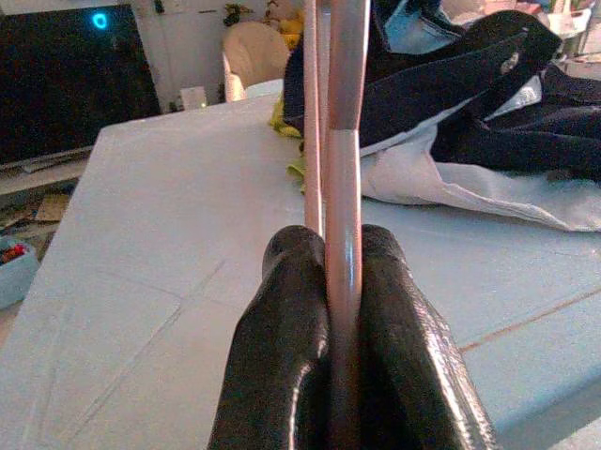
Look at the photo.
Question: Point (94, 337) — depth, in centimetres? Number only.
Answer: 20.5

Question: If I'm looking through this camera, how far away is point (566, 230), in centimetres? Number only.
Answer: 24.0

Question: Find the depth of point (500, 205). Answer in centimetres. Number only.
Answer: 24.5

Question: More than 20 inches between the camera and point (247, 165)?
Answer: no

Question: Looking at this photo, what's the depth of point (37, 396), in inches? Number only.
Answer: 6.9

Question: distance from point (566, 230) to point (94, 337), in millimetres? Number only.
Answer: 284

